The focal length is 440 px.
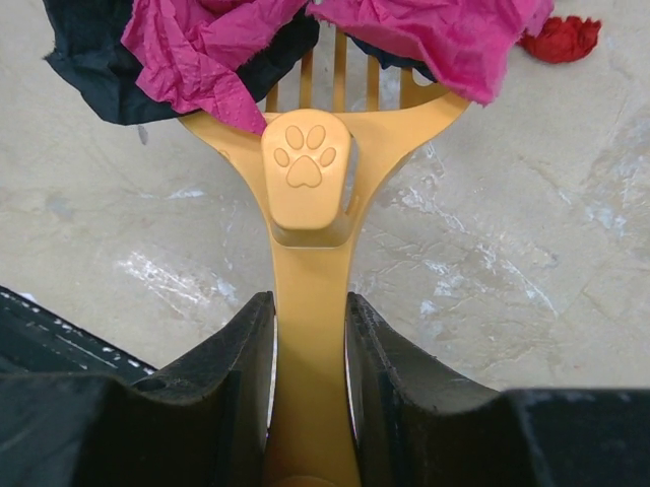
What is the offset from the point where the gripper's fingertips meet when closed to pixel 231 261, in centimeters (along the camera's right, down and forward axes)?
(-5.8, -1.6, 14.8)

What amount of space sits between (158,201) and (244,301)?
0.293 ft

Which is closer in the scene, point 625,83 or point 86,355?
point 625,83

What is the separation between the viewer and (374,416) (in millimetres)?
84

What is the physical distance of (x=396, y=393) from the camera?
69mm

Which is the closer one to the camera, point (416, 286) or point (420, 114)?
point (420, 114)

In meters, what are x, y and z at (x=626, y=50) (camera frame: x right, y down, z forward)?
(0.188, -0.121, 0.278)

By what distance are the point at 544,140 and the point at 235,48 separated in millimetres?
240

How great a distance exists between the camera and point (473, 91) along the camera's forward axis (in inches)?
4.30

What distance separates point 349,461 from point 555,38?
27.0 centimetres

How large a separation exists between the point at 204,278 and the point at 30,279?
12.5cm

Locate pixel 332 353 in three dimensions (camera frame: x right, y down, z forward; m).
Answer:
(0.002, 0.029, 0.117)

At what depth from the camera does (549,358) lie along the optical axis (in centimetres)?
28.8

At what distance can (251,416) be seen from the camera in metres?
0.09

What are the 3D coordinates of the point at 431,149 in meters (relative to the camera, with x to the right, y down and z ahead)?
(0.068, -0.060, 0.286)

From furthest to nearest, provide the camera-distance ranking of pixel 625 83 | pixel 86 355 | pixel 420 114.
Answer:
pixel 86 355 → pixel 625 83 → pixel 420 114

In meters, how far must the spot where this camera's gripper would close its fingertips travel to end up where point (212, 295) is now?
0.17

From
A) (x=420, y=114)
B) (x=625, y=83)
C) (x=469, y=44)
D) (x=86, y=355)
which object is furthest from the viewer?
(x=86, y=355)

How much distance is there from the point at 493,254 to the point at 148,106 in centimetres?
23.8

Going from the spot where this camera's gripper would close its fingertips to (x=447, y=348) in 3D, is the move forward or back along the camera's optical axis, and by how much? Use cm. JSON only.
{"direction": "forward", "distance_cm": 14.3}

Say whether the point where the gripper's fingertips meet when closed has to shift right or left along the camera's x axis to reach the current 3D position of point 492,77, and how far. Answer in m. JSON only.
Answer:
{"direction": "right", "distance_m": 0.046}

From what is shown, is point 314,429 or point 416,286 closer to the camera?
point 314,429

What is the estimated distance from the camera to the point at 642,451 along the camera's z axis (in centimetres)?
3.1

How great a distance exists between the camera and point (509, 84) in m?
0.28

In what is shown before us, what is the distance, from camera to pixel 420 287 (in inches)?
11.42

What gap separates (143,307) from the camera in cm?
29.9
